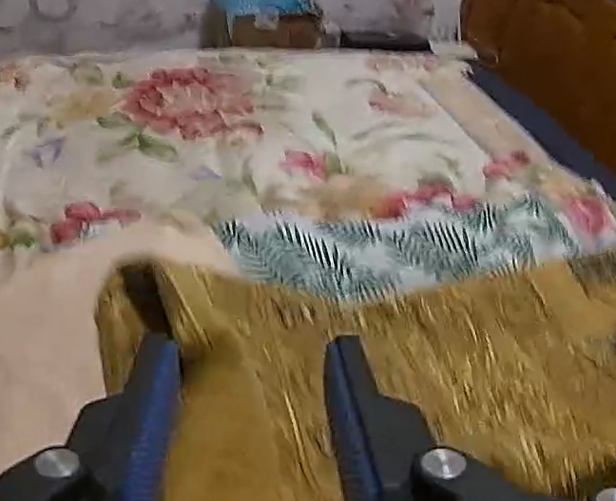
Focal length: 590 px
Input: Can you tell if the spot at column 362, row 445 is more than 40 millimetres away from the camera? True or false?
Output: true
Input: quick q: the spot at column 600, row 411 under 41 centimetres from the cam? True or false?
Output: true
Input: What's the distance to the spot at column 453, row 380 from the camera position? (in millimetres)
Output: Roughly 311 millimetres.
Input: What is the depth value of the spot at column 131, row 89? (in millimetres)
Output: 1144 millimetres or so.
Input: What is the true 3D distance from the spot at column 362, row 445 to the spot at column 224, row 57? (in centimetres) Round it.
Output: Best guess: 134 centimetres.
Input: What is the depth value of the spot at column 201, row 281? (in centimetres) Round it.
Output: 27 centimetres, roughly.
